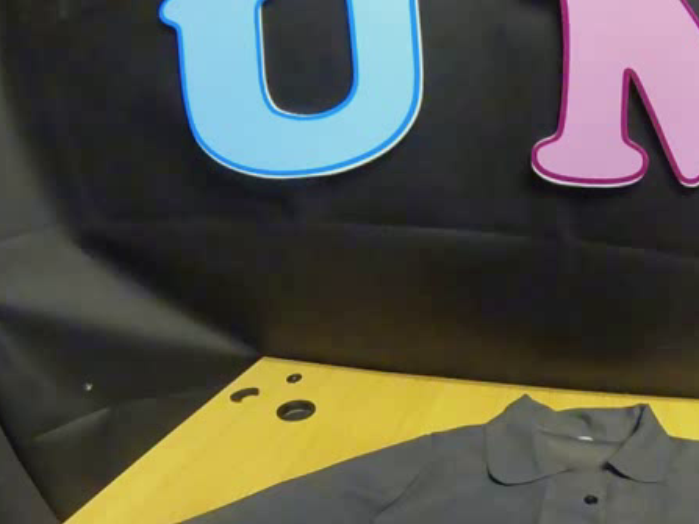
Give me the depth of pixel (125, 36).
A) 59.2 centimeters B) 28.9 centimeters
A
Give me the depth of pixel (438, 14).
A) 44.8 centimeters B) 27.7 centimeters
A
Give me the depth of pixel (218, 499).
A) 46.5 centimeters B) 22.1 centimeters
A
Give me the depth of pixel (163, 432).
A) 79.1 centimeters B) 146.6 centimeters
A
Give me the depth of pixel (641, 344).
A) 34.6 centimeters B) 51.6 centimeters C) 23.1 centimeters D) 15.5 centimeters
B
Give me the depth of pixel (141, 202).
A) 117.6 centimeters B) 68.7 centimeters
B
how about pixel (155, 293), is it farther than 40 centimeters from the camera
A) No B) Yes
B
